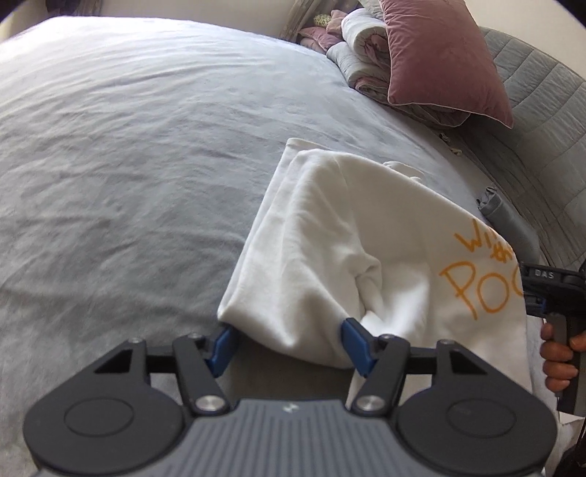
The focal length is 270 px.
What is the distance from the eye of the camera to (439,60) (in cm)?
52.2

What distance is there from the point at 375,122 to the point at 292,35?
1.765 m

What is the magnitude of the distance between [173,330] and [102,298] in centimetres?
4.8

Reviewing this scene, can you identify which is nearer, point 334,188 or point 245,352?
point 245,352

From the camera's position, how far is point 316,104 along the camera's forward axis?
0.475 meters

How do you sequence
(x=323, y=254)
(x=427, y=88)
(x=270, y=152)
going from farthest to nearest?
(x=427, y=88)
(x=270, y=152)
(x=323, y=254)

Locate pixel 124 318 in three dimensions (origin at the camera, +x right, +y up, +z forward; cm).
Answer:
(-9.4, -3.4, 13.2)

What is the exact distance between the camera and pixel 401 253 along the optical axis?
0.658 feet

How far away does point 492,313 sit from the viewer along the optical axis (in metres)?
0.171

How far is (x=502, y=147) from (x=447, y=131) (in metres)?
0.228

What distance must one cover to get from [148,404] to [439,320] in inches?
7.64

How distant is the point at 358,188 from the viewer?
0.648 feet

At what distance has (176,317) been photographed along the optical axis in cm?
14.7

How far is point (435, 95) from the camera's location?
58.5 cm

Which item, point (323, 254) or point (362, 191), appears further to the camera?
point (362, 191)

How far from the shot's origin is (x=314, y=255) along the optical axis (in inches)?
6.51

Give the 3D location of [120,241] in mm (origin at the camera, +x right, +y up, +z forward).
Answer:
(-114, 11, 158)

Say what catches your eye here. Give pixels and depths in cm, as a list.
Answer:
- bed [128, 165]: 20.1 cm
- white T-shirt [329, 257]: 17.3 cm
- pink pillow [439, 62]: 52.4 cm
